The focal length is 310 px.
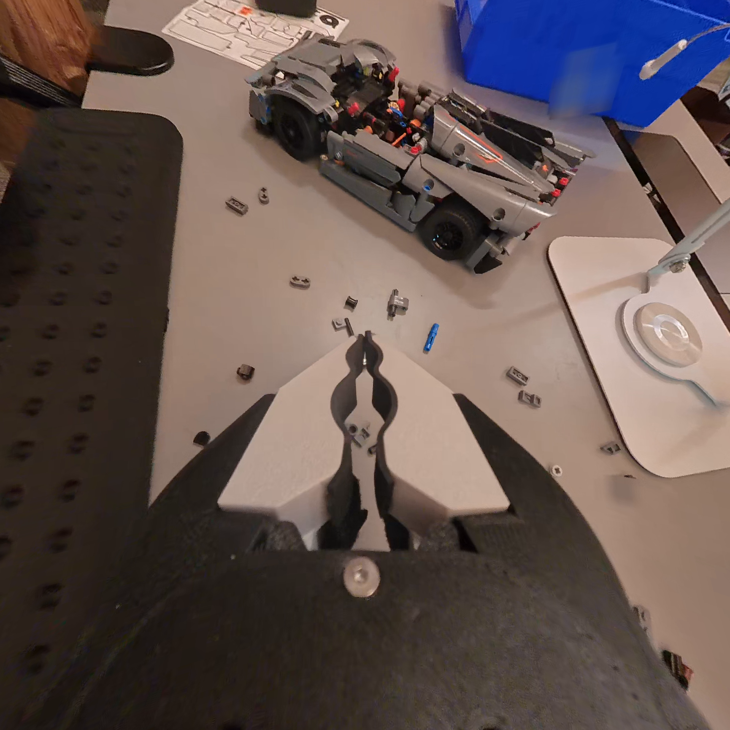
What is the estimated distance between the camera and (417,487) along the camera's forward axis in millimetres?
67

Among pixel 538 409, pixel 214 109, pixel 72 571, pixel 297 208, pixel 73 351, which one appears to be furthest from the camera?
pixel 214 109

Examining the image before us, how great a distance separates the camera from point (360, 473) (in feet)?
0.640

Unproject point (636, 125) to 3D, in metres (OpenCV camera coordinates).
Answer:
(0.369, -0.326, 0.416)

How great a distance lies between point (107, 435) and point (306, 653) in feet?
0.571

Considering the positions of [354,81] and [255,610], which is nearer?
[255,610]

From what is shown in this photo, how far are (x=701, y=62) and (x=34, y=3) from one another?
804mm

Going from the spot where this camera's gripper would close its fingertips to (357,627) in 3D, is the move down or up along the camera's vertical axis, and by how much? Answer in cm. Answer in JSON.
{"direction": "down", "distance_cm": 5.3}

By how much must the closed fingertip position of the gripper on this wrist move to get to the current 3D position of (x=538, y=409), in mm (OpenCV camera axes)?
(132, 49, 82)

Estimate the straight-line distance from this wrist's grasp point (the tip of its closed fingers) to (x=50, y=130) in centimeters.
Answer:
28.4

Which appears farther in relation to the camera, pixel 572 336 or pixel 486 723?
pixel 572 336

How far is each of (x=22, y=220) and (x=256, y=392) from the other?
182mm

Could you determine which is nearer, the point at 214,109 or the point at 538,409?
the point at 538,409

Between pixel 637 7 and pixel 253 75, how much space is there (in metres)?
0.385

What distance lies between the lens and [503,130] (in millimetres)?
221

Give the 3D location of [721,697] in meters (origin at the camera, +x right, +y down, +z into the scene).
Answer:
(0.214, 0.200, 0.184)

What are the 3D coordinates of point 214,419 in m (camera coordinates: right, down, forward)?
(-0.094, 0.034, 0.191)

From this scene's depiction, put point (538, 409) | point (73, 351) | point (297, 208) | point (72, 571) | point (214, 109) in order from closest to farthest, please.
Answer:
point (72, 571) → point (73, 351) → point (538, 409) → point (297, 208) → point (214, 109)

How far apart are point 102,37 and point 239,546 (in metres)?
0.466

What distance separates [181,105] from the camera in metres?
0.281

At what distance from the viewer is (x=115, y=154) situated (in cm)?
22.4

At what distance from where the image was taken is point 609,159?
375 millimetres

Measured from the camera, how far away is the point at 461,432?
0.081 m

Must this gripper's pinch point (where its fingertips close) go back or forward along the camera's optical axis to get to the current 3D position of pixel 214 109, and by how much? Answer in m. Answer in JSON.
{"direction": "forward", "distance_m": 0.134}

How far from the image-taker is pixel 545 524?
0.200 ft

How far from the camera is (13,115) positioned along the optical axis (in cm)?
44.0

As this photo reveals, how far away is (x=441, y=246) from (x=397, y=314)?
7.6cm
